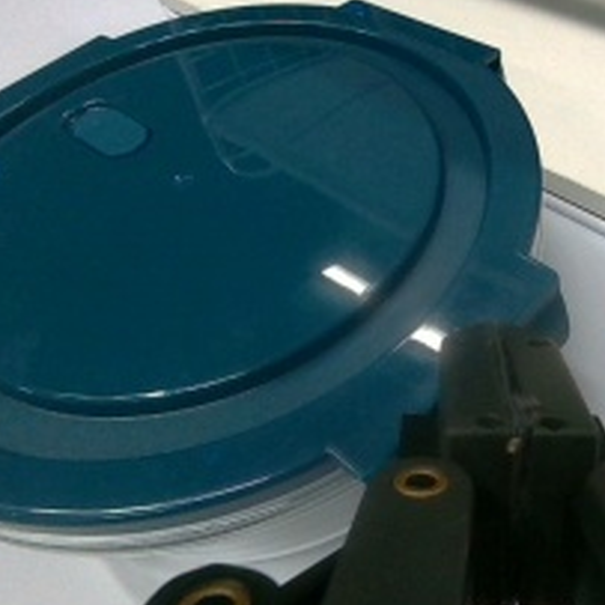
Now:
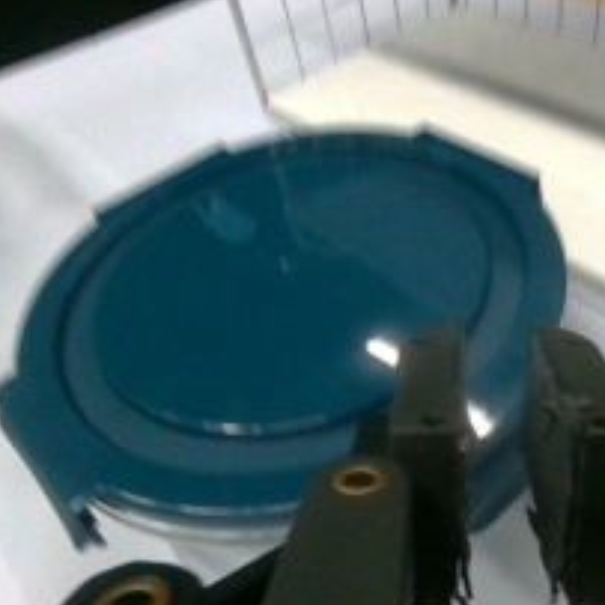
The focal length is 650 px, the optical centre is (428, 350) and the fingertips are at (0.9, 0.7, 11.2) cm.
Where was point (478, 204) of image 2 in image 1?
[426, 90]
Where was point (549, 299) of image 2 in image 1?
[518, 210]
